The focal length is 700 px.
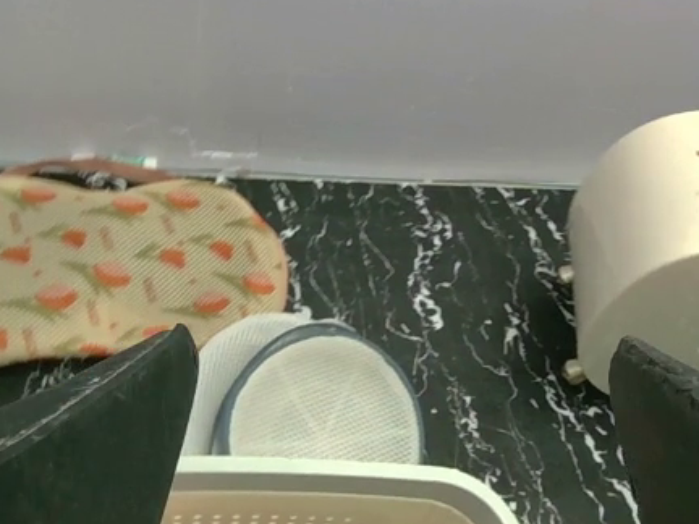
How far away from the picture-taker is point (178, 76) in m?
0.677

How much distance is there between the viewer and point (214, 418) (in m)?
0.515

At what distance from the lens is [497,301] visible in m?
0.717

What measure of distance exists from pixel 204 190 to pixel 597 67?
44.6 cm

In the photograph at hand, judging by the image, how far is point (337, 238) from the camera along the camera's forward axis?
0.725 meters

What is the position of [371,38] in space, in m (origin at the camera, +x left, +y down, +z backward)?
(-0.022, -0.218, -0.681)

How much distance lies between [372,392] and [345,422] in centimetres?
3.2

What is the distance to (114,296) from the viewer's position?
57.9 cm

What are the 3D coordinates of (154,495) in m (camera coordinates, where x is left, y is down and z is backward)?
(0.035, 0.042, -0.129)

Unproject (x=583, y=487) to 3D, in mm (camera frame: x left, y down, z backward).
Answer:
(-205, 198, -597)

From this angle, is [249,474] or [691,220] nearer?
[249,474]

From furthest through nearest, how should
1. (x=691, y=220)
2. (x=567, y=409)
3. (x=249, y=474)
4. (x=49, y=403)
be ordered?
(x=567, y=409)
(x=691, y=220)
(x=249, y=474)
(x=49, y=403)

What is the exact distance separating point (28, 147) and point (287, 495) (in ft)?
1.646

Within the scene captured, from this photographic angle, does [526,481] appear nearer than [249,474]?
No

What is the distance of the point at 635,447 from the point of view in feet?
0.417

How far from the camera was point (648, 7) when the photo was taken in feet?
2.316

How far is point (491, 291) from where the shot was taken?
0.723m

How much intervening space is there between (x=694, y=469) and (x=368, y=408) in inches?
18.27

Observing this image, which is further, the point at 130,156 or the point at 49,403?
the point at 130,156

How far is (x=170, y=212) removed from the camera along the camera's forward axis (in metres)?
0.626

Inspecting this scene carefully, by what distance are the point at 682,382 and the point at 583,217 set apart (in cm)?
56.6

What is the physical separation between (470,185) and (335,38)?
0.251m

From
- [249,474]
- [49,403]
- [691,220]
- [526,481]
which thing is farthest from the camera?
[526,481]
